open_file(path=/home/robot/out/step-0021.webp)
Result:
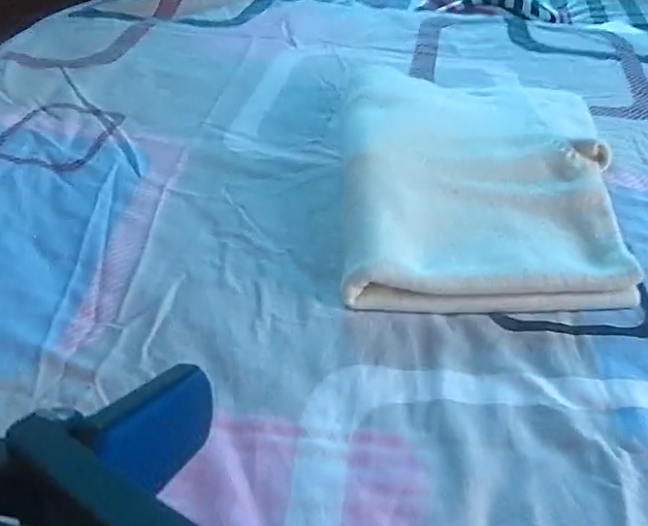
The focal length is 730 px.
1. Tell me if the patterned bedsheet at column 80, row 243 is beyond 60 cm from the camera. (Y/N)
N
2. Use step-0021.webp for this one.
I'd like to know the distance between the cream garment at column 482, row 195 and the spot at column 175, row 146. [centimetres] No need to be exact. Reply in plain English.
The distance from the cream garment at column 482, row 195 to the spot at column 175, row 146 is 26 cm.
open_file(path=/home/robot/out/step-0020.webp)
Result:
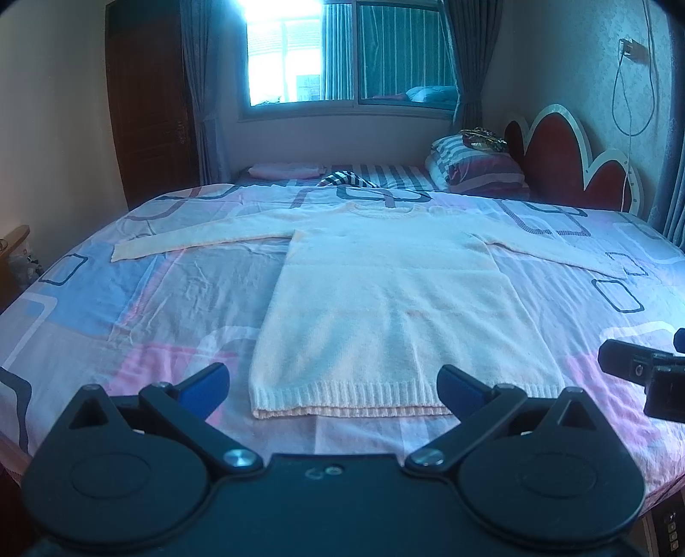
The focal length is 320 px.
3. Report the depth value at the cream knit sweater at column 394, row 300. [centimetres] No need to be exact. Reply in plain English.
The depth of the cream knit sweater at column 394, row 300 is 43 cm.
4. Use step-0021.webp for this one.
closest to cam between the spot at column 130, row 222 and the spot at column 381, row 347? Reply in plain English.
Weighing the spot at column 130, row 222 against the spot at column 381, row 347 for camera distance, the nearer is the spot at column 381, row 347.
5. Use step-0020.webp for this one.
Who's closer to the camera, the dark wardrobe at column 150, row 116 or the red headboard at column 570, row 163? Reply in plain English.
In the comparison between the dark wardrobe at column 150, row 116 and the red headboard at column 570, row 163, the closer to the camera is the red headboard.
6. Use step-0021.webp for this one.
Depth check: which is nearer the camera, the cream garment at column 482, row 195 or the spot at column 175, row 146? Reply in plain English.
Measured from the camera, the closer of the cream garment at column 482, row 195 and the spot at column 175, row 146 is the cream garment at column 482, row 195.
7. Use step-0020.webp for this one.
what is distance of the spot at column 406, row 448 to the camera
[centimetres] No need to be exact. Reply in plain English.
The spot at column 406, row 448 has a depth from the camera of 25 cm.
